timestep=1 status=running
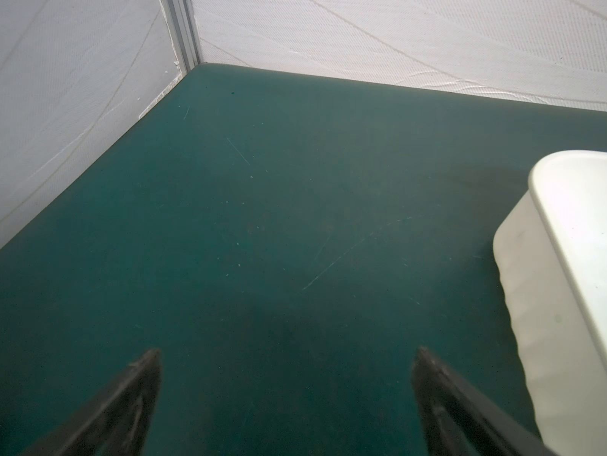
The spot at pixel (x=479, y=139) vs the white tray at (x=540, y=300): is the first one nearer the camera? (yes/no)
No.
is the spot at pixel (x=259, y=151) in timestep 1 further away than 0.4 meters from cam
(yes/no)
No.
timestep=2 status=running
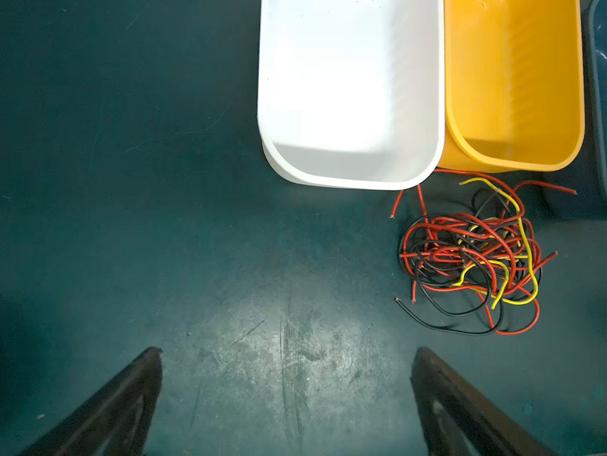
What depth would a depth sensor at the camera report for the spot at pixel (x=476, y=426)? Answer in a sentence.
The spot at pixel (x=476, y=426) appears at a camera distance of 0.071 meters.
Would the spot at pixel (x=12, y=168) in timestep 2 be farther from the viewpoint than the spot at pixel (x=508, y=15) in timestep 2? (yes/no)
No.
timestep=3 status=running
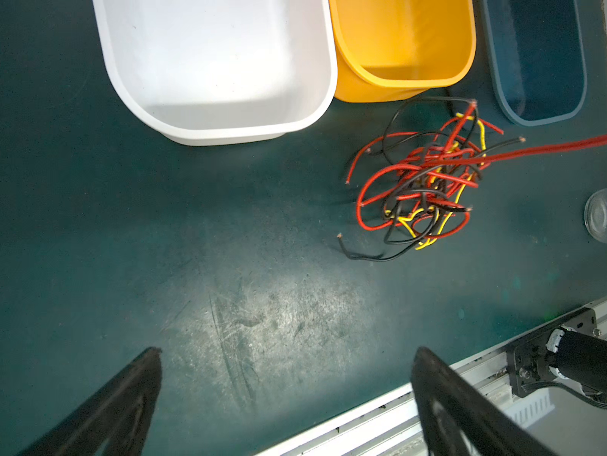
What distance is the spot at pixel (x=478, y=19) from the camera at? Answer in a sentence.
The distance from the camera to the spot at pixel (x=478, y=19) is 0.281 meters.
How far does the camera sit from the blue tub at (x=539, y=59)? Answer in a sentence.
Looking through the camera, the blue tub at (x=539, y=59) is about 0.362 meters away.
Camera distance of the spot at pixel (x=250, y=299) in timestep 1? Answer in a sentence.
The estimated depth of the spot at pixel (x=250, y=299) in timestep 1 from the camera is 0.180 meters.
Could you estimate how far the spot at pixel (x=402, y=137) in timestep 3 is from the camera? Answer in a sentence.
The distance between the lens and the spot at pixel (x=402, y=137) in timestep 3 is 0.315 meters.
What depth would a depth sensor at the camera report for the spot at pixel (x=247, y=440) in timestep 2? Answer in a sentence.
The camera's distance to the spot at pixel (x=247, y=440) in timestep 2 comes out to 0.242 meters.
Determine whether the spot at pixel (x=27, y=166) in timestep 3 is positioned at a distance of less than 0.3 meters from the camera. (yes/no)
Yes.
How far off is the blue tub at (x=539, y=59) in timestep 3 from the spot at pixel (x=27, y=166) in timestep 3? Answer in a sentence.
The segment joining the spot at pixel (x=27, y=166) in timestep 3 and the blue tub at (x=539, y=59) in timestep 3 has a length of 0.587 meters.
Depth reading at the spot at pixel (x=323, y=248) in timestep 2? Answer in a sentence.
The estimated depth of the spot at pixel (x=323, y=248) in timestep 2 from the camera is 0.267 meters.
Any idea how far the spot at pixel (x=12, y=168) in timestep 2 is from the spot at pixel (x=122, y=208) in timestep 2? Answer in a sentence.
A straight line from the spot at pixel (x=12, y=168) in timestep 2 to the spot at pixel (x=122, y=208) in timestep 2 would be 0.092 meters long.
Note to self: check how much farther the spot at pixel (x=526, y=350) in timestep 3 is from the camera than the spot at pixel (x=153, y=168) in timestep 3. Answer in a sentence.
The distance from the camera to the spot at pixel (x=526, y=350) in timestep 3 exceeds that to the spot at pixel (x=153, y=168) in timestep 3 by 0.176 meters.
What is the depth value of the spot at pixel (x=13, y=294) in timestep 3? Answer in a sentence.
The spot at pixel (x=13, y=294) in timestep 3 has a depth from the camera of 0.177 meters.
